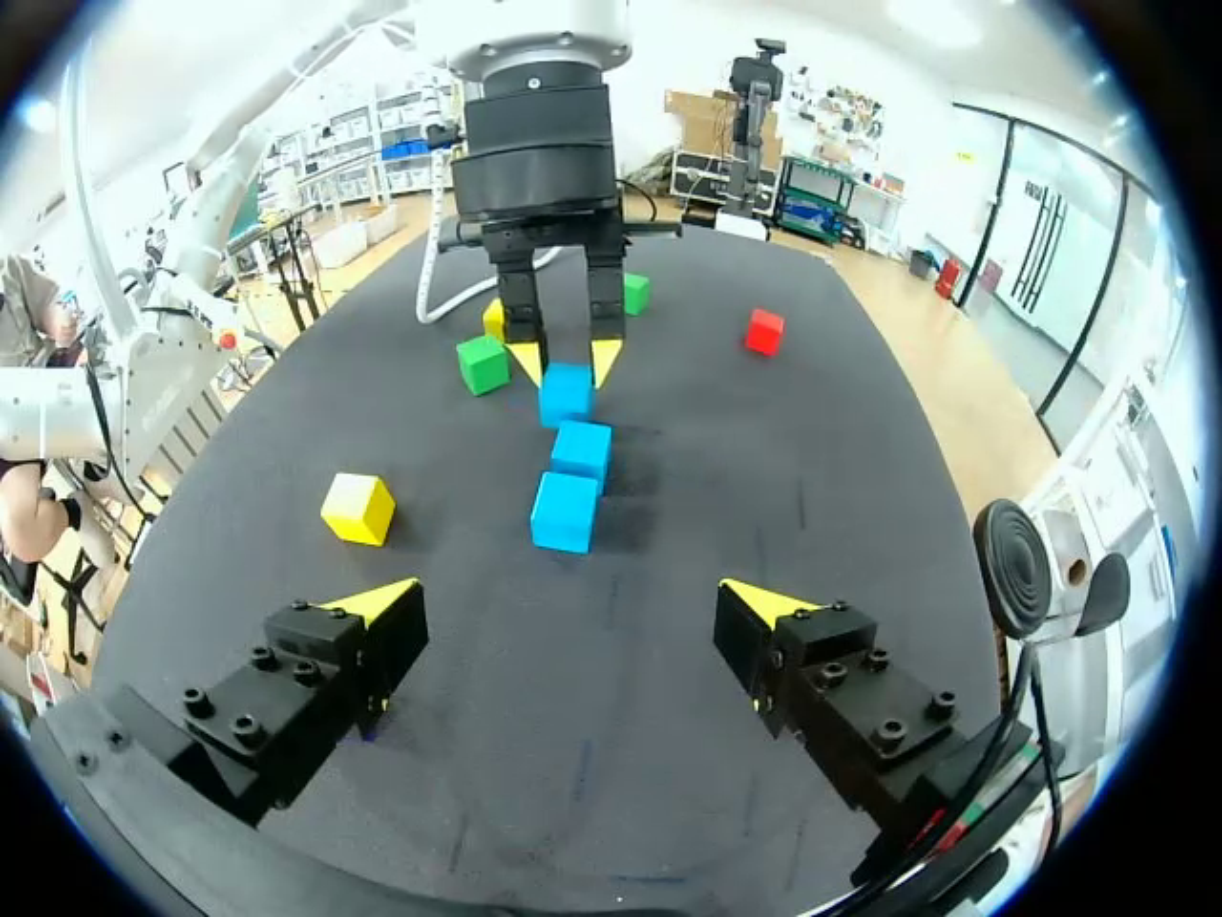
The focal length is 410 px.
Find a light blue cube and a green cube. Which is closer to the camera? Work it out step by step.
Light blue cube: pixel (566, 505), depth: about 20.0 cm
Green cube: pixel (482, 354), depth: about 28.3 cm
Comparison: 20.0 < 28.3
Closer to the camera: light blue cube
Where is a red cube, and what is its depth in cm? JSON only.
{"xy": [766, 329], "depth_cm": 32.9}
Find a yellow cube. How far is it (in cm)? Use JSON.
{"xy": [358, 507], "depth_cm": 19.1}
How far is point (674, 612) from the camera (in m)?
0.19
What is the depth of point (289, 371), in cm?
32.0
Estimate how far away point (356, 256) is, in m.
2.49
